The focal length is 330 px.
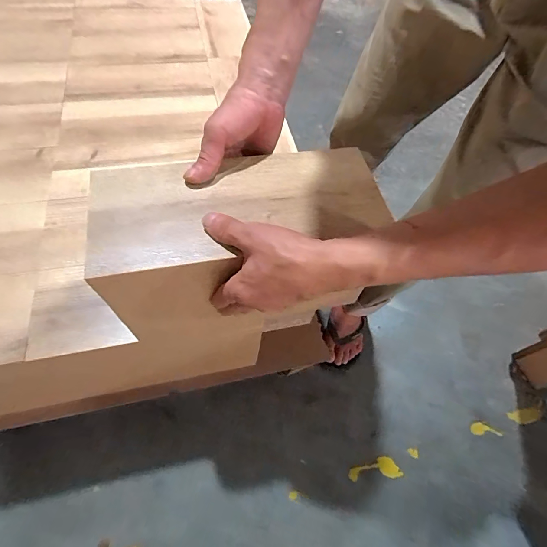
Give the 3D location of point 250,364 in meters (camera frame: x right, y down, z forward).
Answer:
(-0.044, 0.177, 0.653)

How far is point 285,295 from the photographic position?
0.939ft

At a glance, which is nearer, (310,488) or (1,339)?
(1,339)

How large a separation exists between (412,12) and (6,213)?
678 mm

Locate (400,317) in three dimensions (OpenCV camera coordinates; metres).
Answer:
(0.366, 0.127, 0.966)

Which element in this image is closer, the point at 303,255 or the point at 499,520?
the point at 303,255

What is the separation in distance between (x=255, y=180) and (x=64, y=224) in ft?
1.11

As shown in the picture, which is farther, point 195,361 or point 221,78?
point 221,78

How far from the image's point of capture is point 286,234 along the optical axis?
27.1cm

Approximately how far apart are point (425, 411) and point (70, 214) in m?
0.87

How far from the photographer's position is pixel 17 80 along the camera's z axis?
730 mm

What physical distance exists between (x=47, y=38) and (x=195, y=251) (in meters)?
0.89

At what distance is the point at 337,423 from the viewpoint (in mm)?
767

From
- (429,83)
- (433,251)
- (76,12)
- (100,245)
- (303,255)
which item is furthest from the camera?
(76,12)

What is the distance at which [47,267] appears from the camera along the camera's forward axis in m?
0.48

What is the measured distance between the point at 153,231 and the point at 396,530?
767 millimetres

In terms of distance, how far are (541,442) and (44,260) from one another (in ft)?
3.81

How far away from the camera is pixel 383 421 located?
801 mm

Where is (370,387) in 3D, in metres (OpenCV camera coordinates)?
(0.243, 0.285, 0.836)

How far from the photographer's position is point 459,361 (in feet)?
2.99

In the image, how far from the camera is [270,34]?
1.074 ft

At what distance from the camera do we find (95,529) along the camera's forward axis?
0.65 metres

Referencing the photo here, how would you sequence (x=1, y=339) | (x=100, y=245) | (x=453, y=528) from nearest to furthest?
(x=100, y=245), (x=1, y=339), (x=453, y=528)
